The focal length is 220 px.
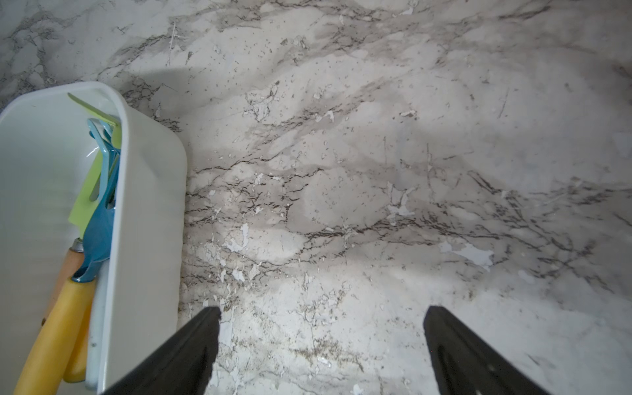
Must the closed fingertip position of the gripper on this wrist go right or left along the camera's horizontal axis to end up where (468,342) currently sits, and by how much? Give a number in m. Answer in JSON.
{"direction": "right", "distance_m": 0.050}

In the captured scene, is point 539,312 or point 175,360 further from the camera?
point 539,312

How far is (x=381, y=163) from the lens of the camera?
0.168 meters

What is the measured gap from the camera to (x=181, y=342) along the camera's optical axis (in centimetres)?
7.4

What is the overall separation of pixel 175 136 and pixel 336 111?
0.477 ft

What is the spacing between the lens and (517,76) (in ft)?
0.502

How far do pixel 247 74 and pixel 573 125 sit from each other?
246mm

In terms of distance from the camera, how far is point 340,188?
174 millimetres

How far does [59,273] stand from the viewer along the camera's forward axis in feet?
0.681

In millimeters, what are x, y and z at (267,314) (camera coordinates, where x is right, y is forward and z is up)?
(-40, 178, -89)

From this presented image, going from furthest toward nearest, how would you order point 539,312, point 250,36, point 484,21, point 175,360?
point 250,36 → point 484,21 → point 539,312 → point 175,360

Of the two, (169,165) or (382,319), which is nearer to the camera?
(382,319)

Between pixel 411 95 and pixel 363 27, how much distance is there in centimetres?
6.9

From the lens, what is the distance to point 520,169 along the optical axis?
147 millimetres

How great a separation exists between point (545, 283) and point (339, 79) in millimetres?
193

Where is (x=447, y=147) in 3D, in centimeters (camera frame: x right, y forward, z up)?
(9.4, 15.9, 3.2)

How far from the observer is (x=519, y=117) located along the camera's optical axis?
5.91 inches

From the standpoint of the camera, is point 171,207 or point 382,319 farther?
point 171,207

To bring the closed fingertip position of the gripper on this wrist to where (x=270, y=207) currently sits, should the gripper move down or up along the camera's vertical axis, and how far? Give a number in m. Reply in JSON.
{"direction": "up", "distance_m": 0.042}

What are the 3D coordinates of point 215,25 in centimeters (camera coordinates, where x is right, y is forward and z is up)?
(-10.1, 21.9, 15.7)

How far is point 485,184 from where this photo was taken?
0.151 meters

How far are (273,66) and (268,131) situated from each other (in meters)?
0.056

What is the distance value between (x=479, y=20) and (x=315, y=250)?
0.200 meters

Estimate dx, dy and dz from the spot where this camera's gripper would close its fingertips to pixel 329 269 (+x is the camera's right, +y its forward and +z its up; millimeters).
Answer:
(9, 75, -2)

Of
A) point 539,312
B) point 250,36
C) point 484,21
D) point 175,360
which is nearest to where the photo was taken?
point 175,360

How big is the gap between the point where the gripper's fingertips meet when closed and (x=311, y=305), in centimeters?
8.1

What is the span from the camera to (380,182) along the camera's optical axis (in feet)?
0.548
